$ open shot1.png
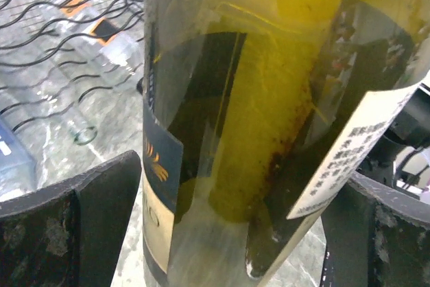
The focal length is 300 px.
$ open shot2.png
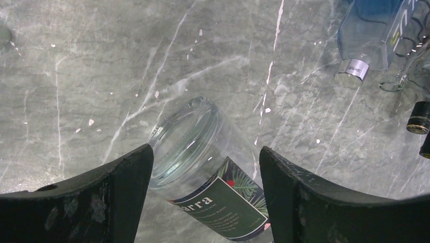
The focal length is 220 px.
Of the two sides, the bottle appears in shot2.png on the right.
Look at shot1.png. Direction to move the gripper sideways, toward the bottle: left.
